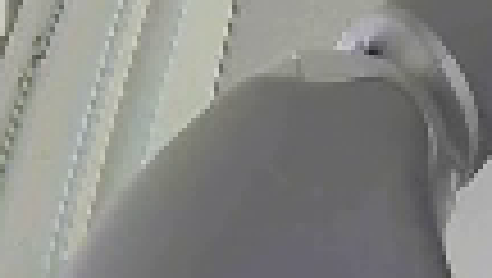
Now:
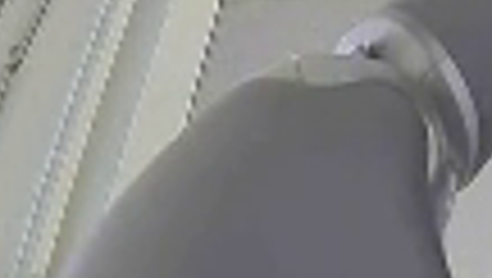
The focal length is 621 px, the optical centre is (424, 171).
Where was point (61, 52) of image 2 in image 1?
[84, 39]
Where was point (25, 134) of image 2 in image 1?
[52, 123]
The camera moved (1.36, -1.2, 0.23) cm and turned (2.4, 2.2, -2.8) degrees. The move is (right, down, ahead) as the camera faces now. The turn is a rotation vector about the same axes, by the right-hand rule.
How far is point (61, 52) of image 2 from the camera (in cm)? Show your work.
Match in image 1: (84, 39)
Lens distortion: too large to triangulate
Depth: about 159.9 cm
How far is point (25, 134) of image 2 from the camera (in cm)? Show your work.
Match in image 1: (52, 123)
Lens distortion: too large to triangulate
Depth: about 153.0 cm
